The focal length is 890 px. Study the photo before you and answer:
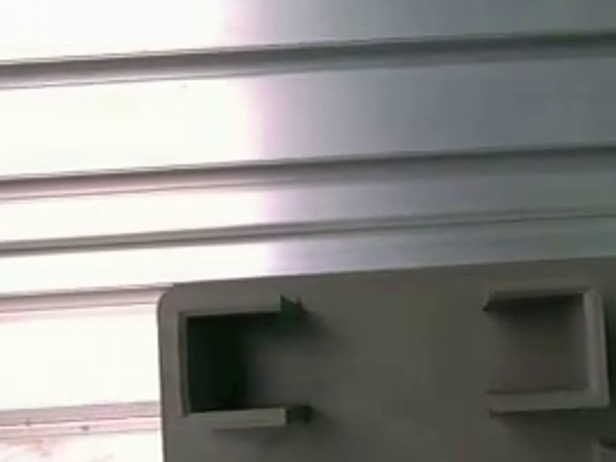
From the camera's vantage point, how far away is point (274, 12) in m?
0.319

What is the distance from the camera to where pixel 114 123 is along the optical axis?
0.320 m

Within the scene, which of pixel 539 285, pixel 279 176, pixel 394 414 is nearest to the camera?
pixel 539 285

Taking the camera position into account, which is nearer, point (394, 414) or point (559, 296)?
point (559, 296)

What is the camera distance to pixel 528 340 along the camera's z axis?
11.22 inches

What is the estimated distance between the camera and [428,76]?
310 millimetres

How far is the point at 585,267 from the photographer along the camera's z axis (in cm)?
29.0

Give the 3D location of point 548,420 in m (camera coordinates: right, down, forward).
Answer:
(0.079, 0.062, 0.280)

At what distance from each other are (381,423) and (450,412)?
0.076ft

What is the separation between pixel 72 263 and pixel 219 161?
61mm

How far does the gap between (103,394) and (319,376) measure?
0.074 meters

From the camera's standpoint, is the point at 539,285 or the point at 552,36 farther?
the point at 552,36

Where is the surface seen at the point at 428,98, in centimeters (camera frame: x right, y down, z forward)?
(4.2, -4.5, 30.8)

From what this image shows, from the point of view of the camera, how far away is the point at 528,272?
0.293 meters

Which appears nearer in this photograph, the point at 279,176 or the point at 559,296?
the point at 559,296

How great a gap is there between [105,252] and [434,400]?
12.3 cm

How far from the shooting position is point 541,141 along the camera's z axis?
30.1cm

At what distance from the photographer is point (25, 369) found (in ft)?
1.022

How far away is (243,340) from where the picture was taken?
298mm

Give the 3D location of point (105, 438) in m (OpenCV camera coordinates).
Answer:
(-0.068, 0.071, 0.304)

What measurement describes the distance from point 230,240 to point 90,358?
6.2cm

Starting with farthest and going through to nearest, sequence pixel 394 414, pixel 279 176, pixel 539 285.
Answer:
1. pixel 279 176
2. pixel 394 414
3. pixel 539 285

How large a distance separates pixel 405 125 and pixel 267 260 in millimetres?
66
